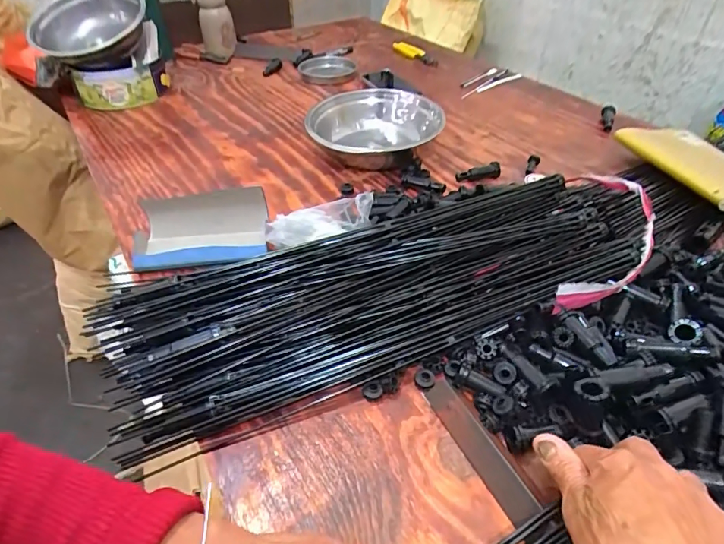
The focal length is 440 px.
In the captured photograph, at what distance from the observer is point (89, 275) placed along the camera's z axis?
120.4cm

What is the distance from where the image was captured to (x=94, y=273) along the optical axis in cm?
119.6

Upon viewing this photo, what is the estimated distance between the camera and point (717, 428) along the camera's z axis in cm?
33.2

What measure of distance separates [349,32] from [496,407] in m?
1.18

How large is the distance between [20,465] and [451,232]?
0.42 m

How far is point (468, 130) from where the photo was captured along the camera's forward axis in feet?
2.60

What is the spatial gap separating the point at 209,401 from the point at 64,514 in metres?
0.13

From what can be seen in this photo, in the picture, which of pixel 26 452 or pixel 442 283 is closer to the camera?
pixel 26 452

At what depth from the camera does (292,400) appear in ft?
1.33

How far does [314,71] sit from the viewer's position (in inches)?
43.14

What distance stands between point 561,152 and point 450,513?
63.7 centimetres

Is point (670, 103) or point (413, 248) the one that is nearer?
point (413, 248)

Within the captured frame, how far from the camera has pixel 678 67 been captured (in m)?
1.38

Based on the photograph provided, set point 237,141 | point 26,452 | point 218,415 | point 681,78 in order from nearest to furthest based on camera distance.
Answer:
1. point 26,452
2. point 218,415
3. point 237,141
4. point 681,78

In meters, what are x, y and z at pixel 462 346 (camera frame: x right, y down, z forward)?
(0.098, 0.073, 0.426)

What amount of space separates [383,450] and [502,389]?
119 millimetres

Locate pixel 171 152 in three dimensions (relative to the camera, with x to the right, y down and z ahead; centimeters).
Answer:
(-35.7, -22.3, 81.4)

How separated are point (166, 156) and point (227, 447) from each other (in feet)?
1.98

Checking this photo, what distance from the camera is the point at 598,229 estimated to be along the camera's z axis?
47.9 cm

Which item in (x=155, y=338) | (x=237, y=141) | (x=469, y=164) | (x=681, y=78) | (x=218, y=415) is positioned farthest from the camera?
(x=681, y=78)

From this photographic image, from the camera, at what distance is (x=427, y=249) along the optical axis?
47.4cm

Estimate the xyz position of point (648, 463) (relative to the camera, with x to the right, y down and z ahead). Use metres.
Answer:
(0.173, 0.116, 0.264)

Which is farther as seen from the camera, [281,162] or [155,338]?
[281,162]
